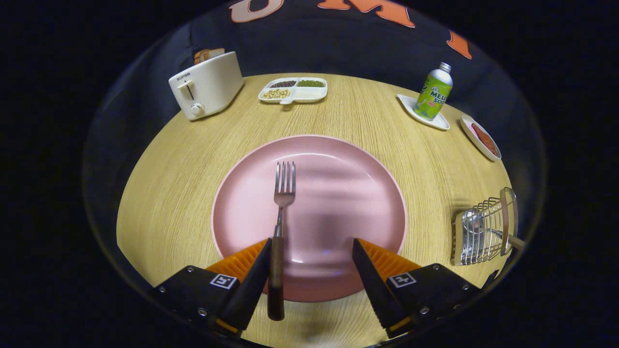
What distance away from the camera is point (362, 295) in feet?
0.366

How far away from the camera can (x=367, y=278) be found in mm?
89

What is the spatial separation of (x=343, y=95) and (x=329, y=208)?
0.975ft

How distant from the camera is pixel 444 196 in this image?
0.173 metres

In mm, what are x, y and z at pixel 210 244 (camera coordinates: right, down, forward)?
(-116, 83, 136)

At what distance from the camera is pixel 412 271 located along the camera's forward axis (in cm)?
6.7

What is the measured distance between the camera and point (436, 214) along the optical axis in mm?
160

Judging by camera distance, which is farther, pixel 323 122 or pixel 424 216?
pixel 323 122

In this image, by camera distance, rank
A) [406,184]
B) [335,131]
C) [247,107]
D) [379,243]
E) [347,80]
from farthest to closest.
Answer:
[347,80]
[247,107]
[335,131]
[406,184]
[379,243]

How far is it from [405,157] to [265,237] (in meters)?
0.224

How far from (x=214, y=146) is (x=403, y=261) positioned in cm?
29.0

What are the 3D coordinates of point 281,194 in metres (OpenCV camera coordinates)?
(-0.034, 0.016, 0.166)

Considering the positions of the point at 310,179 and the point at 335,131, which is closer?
the point at 310,179

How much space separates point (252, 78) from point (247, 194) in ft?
1.625

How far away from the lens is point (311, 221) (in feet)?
0.502

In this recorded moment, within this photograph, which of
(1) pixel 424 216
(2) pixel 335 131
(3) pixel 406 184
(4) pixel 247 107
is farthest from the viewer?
(4) pixel 247 107

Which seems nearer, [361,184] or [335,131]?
[361,184]

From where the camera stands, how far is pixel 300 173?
0.598 feet

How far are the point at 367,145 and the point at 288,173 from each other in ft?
0.410

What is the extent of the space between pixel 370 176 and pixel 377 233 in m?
0.077

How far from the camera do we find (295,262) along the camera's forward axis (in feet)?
0.428

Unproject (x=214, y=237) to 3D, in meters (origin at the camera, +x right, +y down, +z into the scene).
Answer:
(-0.092, 0.061, 0.118)

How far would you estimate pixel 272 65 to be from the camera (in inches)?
18.17
